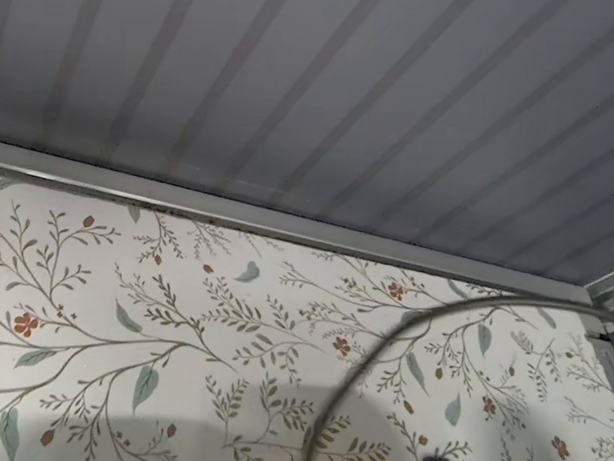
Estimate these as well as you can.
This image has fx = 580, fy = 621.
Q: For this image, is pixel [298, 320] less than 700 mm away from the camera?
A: Yes.
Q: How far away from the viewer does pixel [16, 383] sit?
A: About 348 mm.
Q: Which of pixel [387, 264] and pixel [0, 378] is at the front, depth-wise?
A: Pixel [0, 378].
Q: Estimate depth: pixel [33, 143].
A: About 449 mm.
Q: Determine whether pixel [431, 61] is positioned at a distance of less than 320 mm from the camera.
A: No.
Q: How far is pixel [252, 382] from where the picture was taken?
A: About 454 mm.
